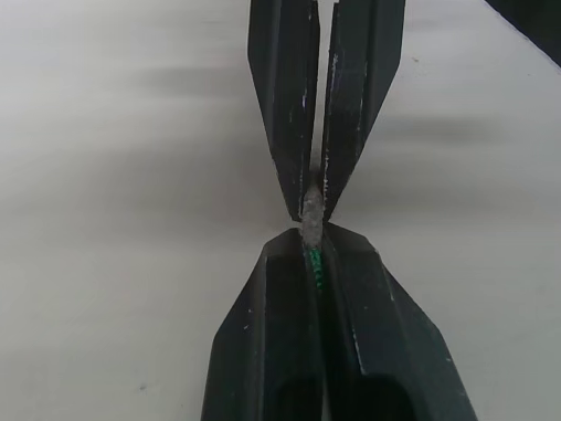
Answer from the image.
When you look at this picture and think about how far things are from the camera, which would you say is nearer, the surface at (338,196) or the surface at (431,332)? Answer: The surface at (431,332)
So how far away from us is the surface at (274,21) in this picture? Answer: 8.9 centimetres
From the camera's point of view, is the surface at (300,266) or the surface at (290,203) farther away? Answer: The surface at (290,203)
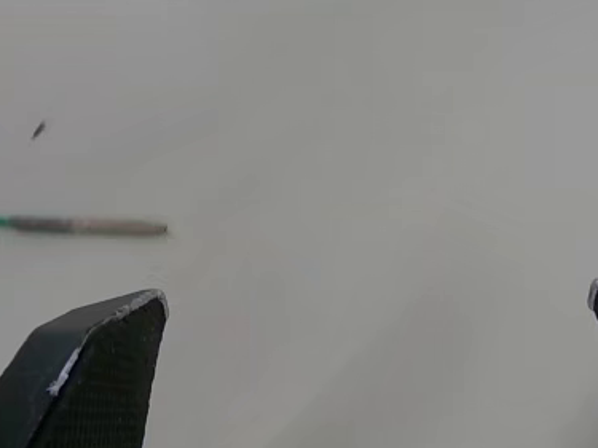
When you look at this picture and think about how far things are from the camera, which would you say is nearer, the surface at (43,224) or the surface at (3,439)? Answer: The surface at (3,439)
So how far away from us is the surface at (83,365) in this picture? Answer: 6.9 centimetres
From the camera's point of view, is the surface at (34,380) or the surface at (287,434) farther away? Answer: The surface at (287,434)
